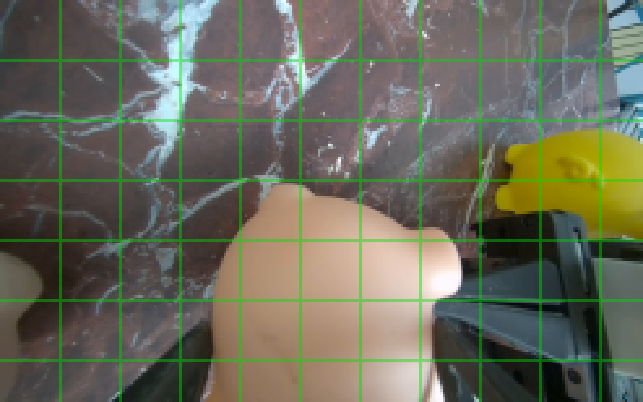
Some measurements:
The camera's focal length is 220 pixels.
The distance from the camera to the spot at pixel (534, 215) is 13 cm.
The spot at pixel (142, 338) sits 13 cm from the camera.
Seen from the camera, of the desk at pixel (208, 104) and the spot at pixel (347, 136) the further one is the spot at pixel (347, 136).
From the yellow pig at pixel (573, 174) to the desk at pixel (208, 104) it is 29 cm.
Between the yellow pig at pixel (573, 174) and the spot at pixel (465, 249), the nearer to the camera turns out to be the yellow pig at pixel (573, 174).
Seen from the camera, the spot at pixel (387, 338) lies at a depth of 9 cm.
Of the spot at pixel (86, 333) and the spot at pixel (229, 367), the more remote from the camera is the spot at pixel (86, 333).
